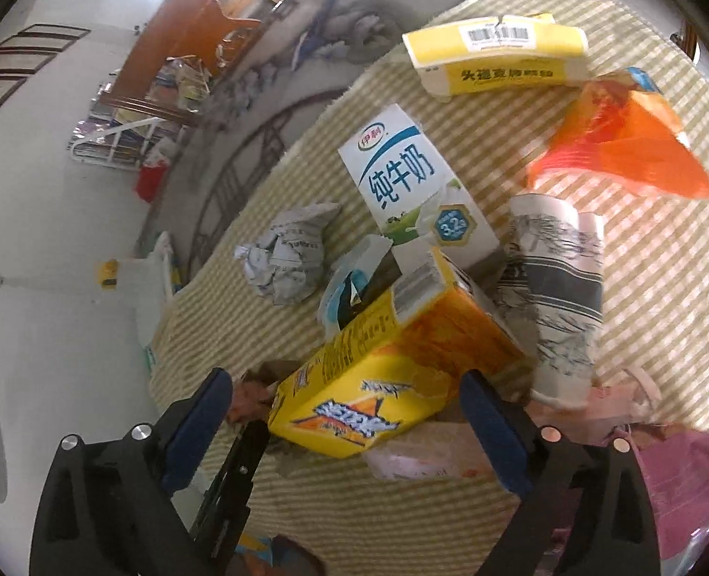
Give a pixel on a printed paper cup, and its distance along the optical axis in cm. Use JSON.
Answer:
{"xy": [558, 295], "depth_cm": 8.9}

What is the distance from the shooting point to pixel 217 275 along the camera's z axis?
322mm

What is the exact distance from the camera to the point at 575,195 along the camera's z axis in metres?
0.12

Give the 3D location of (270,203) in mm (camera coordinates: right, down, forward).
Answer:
(-81, -82, 267)

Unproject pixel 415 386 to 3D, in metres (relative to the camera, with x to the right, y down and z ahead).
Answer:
(0.027, 0.044, 0.123)

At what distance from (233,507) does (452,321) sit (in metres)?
0.15

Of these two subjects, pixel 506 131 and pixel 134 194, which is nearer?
pixel 506 131

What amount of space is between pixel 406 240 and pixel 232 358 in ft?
0.81

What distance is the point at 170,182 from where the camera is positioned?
1.533 feet

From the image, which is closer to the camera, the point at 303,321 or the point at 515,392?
the point at 515,392

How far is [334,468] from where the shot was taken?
219 millimetres

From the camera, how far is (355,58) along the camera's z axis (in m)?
0.21

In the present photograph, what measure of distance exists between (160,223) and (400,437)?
58.2 cm

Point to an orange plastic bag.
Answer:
(630,148)

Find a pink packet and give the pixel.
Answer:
(677, 475)

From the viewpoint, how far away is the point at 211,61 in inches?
15.11

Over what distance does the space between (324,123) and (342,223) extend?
0.10 metres

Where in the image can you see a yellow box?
[497, 53]

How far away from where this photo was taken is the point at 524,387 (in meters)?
0.14

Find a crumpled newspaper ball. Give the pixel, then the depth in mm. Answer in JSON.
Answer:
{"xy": [284, 257], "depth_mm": 191}

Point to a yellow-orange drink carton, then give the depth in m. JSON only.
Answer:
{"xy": [392, 367], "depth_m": 0.118}

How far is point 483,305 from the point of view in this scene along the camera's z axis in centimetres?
10.6
